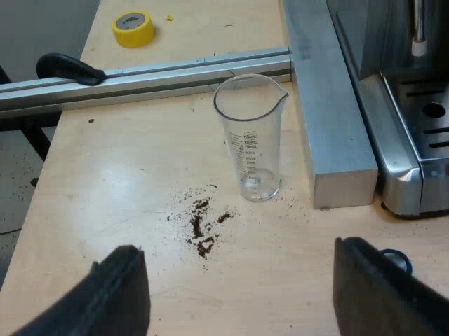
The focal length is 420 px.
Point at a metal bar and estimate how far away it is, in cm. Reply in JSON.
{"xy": [330, 126], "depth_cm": 38.4}
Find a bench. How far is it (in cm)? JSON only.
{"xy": [105, 196], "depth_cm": 43.6}
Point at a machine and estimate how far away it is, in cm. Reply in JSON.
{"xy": [413, 141], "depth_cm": 35.2}
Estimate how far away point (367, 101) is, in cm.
39.5
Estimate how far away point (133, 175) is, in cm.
44.9
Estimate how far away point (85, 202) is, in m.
0.434
